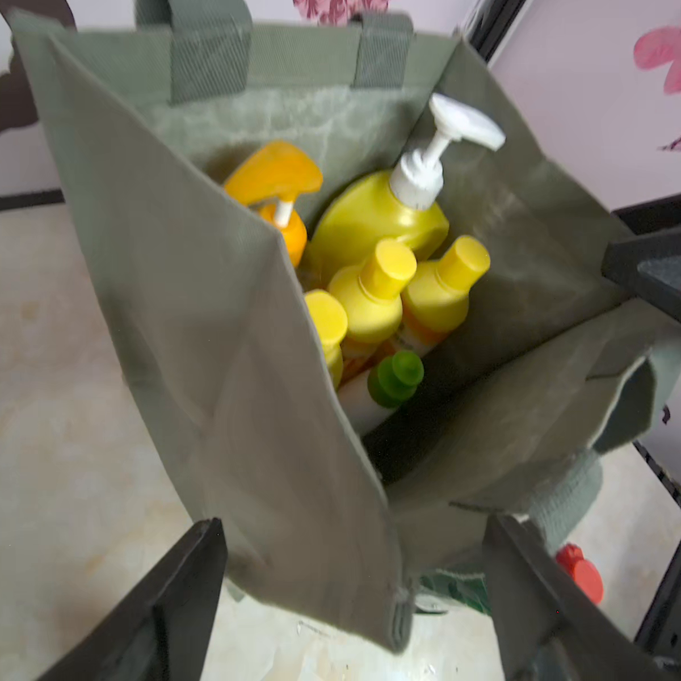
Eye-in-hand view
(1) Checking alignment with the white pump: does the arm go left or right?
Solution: right
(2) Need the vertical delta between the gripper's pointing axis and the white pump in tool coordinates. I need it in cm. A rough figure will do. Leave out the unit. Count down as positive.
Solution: -5
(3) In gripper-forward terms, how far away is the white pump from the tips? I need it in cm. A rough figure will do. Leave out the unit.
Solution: 21
